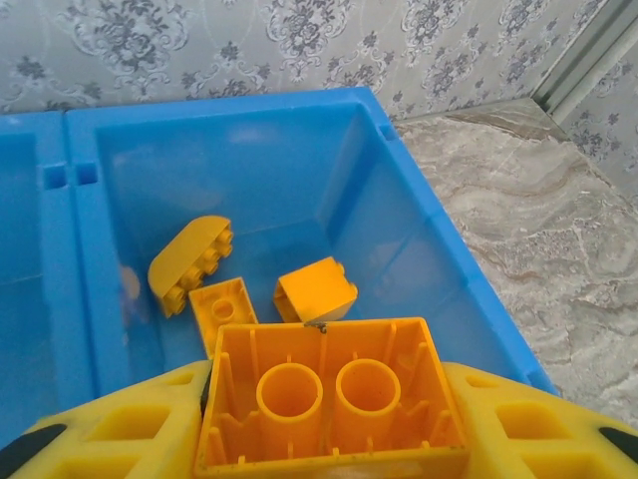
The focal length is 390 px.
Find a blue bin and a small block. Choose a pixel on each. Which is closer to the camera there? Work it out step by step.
Blue bin: pixel (418, 210), depth ≈ 18.7 cm
Small block: pixel (315, 289), depth ≈ 23.4 cm
Comparison: 18.7 < 23.4
Answer: blue bin
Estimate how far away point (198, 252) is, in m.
0.23
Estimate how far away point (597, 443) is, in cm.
5.7
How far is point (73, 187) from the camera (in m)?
0.15
